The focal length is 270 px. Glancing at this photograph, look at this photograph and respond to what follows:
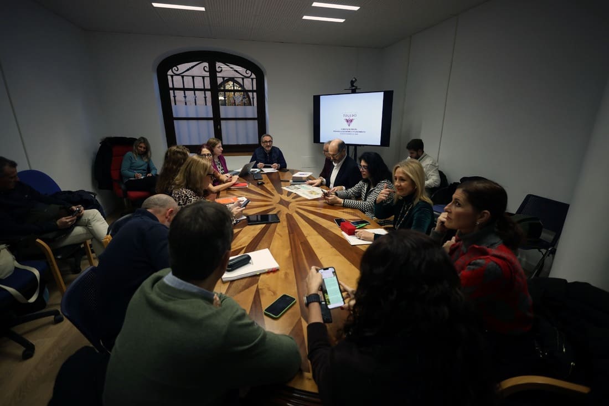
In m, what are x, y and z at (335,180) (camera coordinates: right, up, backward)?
(0.39, 0.28, -3.47)

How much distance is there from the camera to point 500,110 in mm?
3240

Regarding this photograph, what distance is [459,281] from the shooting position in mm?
755

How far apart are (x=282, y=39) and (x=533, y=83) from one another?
12.5 feet

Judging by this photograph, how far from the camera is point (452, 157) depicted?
4.00m

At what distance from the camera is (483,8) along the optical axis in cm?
334

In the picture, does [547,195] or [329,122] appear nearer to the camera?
[547,195]

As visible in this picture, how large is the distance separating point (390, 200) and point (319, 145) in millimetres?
3819

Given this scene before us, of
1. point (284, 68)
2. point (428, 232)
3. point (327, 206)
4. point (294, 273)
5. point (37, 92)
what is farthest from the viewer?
point (284, 68)

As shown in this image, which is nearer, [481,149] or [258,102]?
[481,149]

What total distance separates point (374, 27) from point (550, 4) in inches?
85.5

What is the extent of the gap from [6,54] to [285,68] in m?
3.80

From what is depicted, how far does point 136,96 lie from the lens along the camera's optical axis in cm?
478

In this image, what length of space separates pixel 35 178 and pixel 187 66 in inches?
132

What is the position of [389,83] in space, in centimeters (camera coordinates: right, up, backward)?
(170, 238, -548)

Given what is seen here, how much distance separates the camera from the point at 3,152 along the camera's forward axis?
8.93 feet

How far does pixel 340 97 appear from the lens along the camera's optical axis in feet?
16.7

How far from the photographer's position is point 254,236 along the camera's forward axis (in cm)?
190

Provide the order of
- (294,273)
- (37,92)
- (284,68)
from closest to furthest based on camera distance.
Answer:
1. (294,273)
2. (37,92)
3. (284,68)

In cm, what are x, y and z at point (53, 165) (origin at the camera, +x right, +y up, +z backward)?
(-314, 47, -344)

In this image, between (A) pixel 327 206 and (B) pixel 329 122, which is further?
(B) pixel 329 122

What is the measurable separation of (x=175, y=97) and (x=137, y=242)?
4796mm

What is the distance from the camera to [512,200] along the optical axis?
3.20 metres
